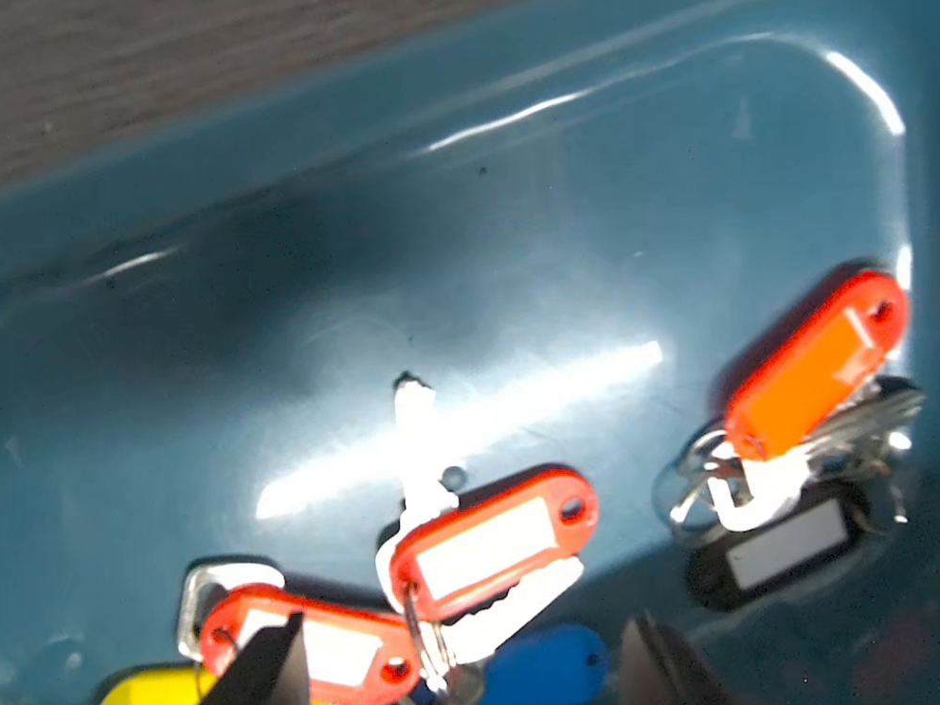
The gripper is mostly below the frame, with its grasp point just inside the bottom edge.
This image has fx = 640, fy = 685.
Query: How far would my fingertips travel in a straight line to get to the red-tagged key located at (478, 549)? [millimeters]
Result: approx. 40 mm
